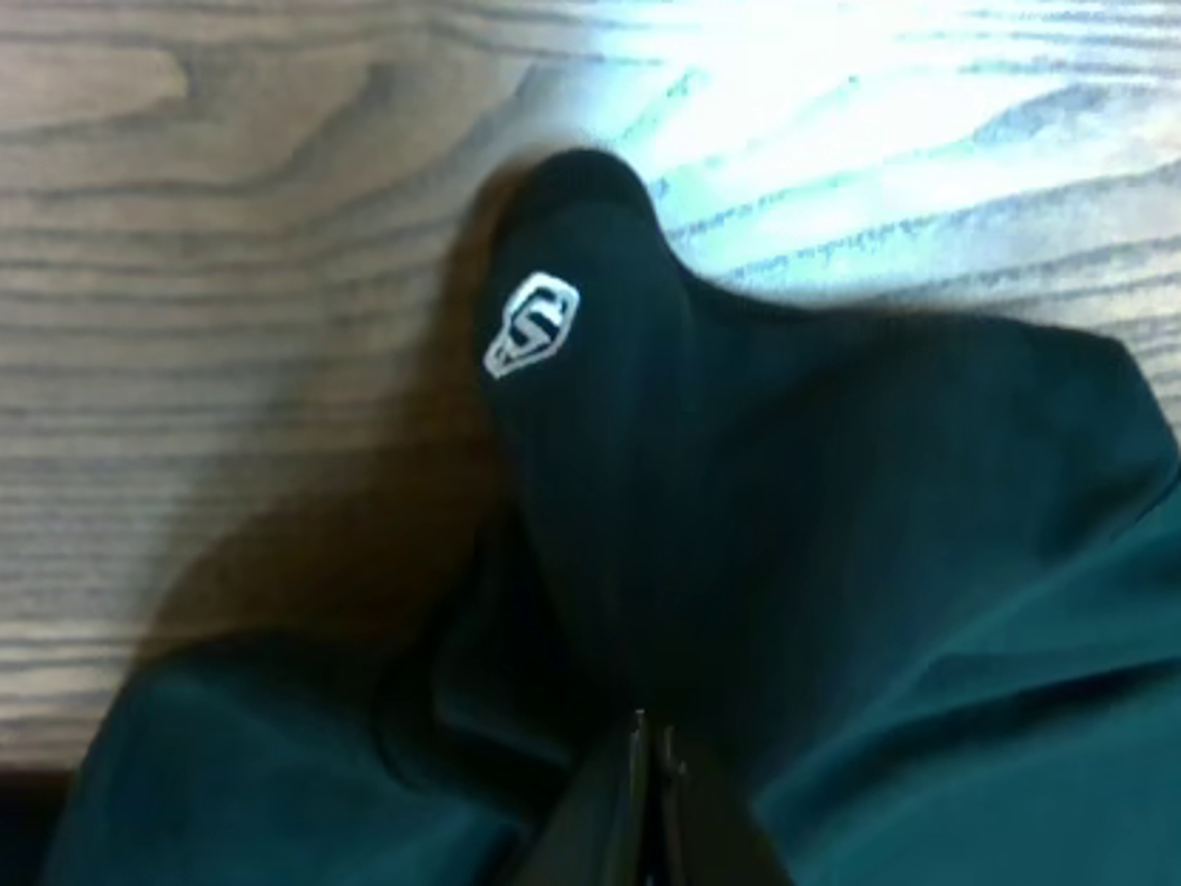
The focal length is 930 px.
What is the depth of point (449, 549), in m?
0.213
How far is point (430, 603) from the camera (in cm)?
21.7
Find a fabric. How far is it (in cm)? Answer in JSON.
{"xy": [1100, 694], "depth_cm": 23.7}
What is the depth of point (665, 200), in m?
0.193
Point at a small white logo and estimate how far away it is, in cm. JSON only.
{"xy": [546, 299], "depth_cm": 19.0}
